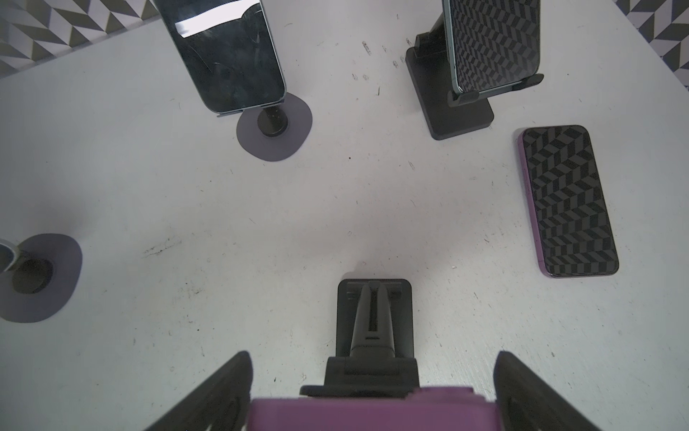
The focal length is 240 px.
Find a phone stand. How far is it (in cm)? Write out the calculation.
Position in the image: (455, 114)
Edges: (424, 33), (466, 132)
Size in the image = √((466 - 424)² + (132 - 33)²) = 108 px
Actual size ≈ 11.4 cm
Distance from the camera = focal length × actual size / size in the image = 240 × 11.4 / 108 = 25.3 cm
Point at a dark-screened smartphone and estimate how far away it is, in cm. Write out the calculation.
Position in the image: (491, 29)
Edges: (447, 48), (539, 48)
Size in the image = 539 - 447 = 92 px
Actual size ≈ 7.2 cm
Distance from the camera = focal length × actual size / size in the image = 240 × 7.2 / 92 = 18.8 cm
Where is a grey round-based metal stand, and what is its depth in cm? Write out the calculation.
Position in the image: (276, 147)
Edges: (241, 145), (311, 115)
Size in the image = √((311 - 241)² + (145 - 115)²) = 76 px
Actual size ≈ 8.8 cm
Distance from the camera = focal length × actual size / size in the image = 240 × 8.8 / 76 = 27.8 cm
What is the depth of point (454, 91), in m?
0.195
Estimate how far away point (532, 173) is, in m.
0.245
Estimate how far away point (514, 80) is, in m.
0.193
